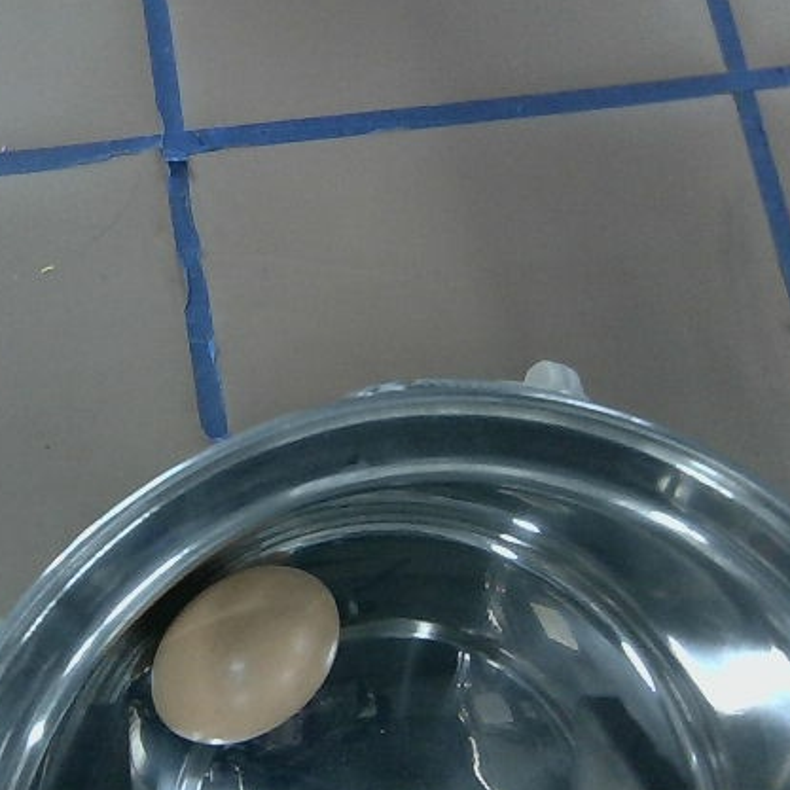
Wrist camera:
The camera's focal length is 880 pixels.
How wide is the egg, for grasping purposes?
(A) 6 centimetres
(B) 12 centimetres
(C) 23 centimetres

(A) 6 centimetres

